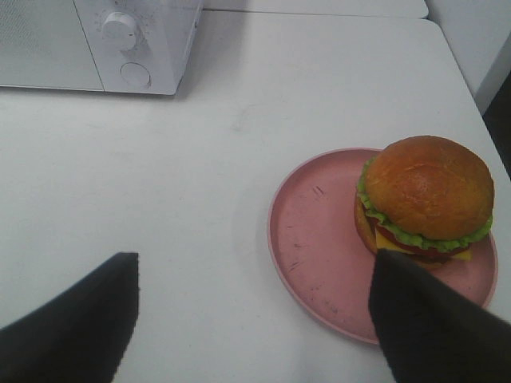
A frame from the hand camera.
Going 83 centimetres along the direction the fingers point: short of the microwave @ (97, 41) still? No
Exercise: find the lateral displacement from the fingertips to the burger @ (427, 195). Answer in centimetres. Probably 13.8 centimetres right.
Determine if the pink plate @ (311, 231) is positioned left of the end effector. No
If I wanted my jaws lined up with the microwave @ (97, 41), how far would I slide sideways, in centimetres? Looks like 17.4 centimetres left.
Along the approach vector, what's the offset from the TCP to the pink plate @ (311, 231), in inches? 9.7 inches from the fingertips.
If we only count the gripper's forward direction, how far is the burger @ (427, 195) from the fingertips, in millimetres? Around 183 millimetres to go.
